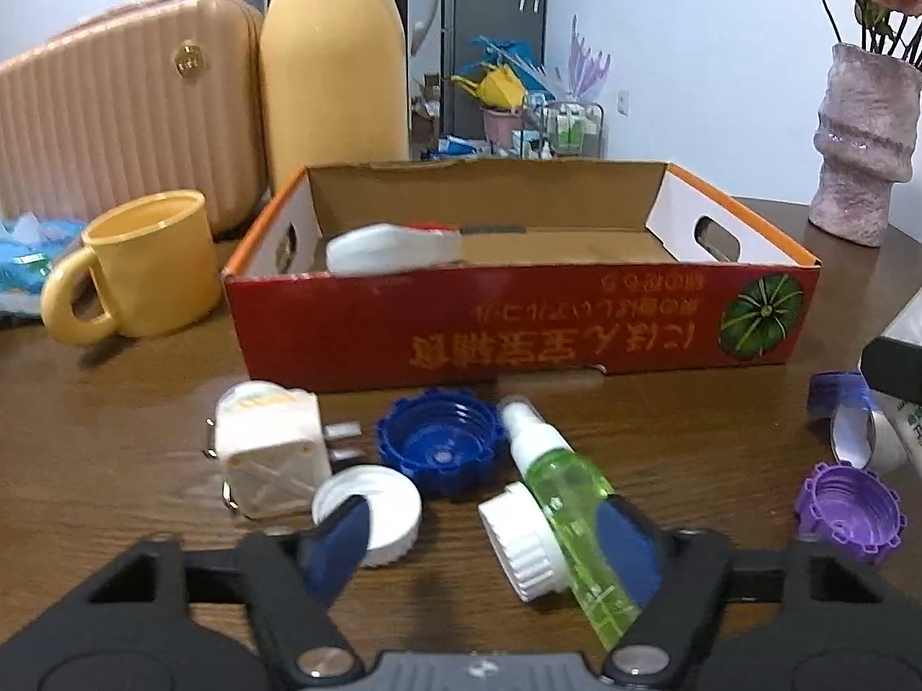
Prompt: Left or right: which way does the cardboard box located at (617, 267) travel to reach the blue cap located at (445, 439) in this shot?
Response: Left.

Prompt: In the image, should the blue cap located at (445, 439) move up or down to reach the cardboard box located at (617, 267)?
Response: Up.

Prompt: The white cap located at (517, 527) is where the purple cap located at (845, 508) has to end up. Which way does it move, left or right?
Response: Left.

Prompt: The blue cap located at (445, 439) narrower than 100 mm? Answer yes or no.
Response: Yes.

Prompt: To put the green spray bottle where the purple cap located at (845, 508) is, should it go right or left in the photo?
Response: Right.

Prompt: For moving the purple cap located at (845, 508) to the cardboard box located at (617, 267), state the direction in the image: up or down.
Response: Up.

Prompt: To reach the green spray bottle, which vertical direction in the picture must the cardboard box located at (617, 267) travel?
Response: Down.

